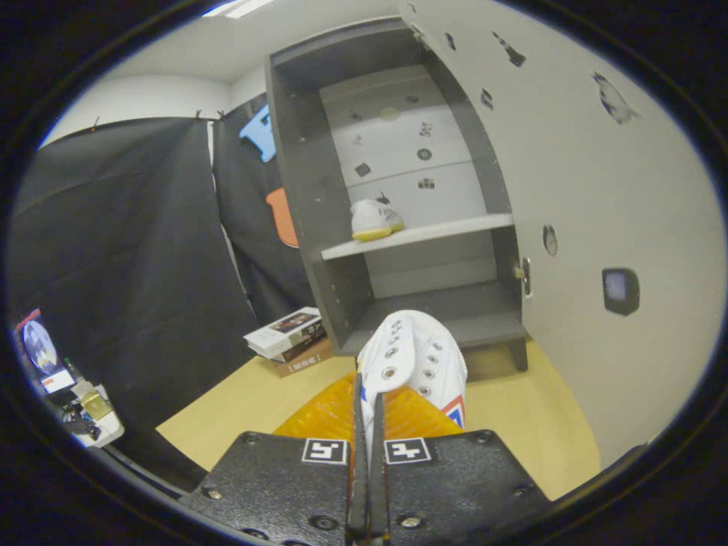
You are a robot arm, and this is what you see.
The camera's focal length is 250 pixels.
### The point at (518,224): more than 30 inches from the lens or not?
No

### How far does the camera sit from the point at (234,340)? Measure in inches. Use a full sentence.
From the viewpoint of this photo, the point at (234,340) is 38.8 inches away.

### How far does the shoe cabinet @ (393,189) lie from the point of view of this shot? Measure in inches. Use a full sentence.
The distance from the camera to the shoe cabinet @ (393,189) is 22.4 inches.

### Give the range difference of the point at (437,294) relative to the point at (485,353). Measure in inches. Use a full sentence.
The additional distance from the camera to the point at (437,294), beyond the point at (485,353), is 3.7 inches.

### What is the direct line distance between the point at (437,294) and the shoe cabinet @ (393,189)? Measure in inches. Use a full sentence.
The point at (437,294) and the shoe cabinet @ (393,189) sit about 11.9 inches from each other.

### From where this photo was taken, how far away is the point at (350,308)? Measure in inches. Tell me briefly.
The point at (350,308) is at a depth of 18.8 inches.

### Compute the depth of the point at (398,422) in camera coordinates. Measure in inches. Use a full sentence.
The point at (398,422) has a depth from the camera of 3.4 inches.

